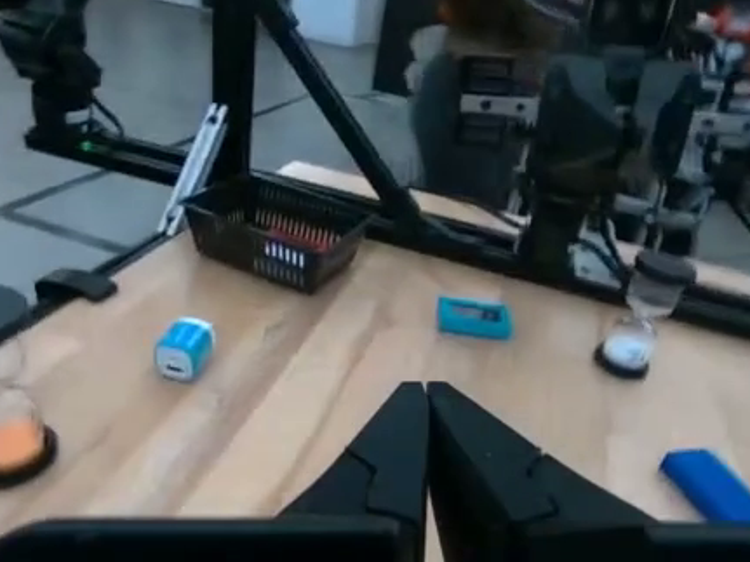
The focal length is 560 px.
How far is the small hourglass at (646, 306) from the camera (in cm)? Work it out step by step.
Real size ≈ 10.7 cm
Edges: (613, 374), (672, 256)
Apparent size = √((672 - 613)² + (374 - 256)²) = 132 px
Distance = focal length · real size / apparent size = 560 · 10.7 / 132 = 45.4 cm
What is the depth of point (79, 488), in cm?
30.5
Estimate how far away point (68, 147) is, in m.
0.70
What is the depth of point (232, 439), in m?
0.35
